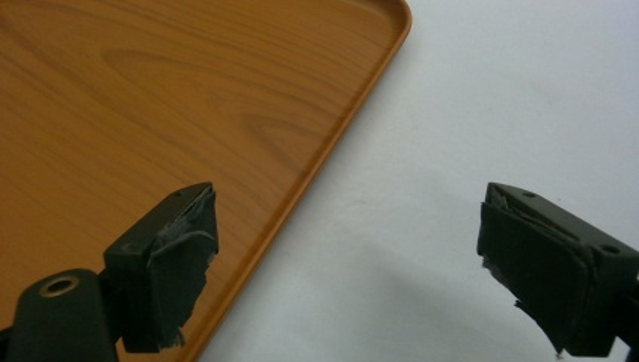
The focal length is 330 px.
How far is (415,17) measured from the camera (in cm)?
20.6

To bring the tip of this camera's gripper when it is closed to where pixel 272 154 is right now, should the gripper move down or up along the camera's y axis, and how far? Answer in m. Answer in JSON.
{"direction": "up", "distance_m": 0.019}

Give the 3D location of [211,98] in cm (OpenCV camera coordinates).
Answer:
(-5.7, -4.3, 17.2)

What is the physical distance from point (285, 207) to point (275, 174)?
0.69 inches

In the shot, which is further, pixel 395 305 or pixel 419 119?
pixel 419 119

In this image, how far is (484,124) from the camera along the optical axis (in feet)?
0.549

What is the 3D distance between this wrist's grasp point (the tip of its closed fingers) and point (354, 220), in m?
0.033

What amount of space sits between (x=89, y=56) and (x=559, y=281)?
0.782ft

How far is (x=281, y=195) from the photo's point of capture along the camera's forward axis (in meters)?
0.146

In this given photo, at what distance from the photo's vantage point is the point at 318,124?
164 millimetres

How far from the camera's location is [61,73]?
0.598 ft

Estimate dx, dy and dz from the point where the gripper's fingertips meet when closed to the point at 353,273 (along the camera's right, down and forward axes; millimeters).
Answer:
(5, 31, 20)

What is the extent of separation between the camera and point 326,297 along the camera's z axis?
128 millimetres

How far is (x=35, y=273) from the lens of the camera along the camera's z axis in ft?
0.429

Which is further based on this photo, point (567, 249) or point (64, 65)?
point (64, 65)

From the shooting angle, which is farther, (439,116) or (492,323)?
(439,116)

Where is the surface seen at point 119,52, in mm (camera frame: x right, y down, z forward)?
(-116, -75, 190)

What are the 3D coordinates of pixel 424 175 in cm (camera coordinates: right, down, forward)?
(4.9, -0.2, 15.4)

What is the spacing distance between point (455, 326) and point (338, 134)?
9.2 cm

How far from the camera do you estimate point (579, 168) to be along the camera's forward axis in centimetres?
15.6

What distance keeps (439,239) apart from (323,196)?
0.053 metres

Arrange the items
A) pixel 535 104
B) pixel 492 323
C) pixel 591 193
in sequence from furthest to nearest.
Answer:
pixel 535 104
pixel 591 193
pixel 492 323

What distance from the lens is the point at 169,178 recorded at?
150 millimetres

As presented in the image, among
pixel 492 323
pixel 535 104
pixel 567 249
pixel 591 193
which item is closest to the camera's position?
pixel 567 249

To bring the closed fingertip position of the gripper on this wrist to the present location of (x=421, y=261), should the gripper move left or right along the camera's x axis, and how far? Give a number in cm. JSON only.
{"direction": "right", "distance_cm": 3.3}

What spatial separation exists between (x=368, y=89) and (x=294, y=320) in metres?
0.113

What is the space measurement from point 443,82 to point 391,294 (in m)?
0.119
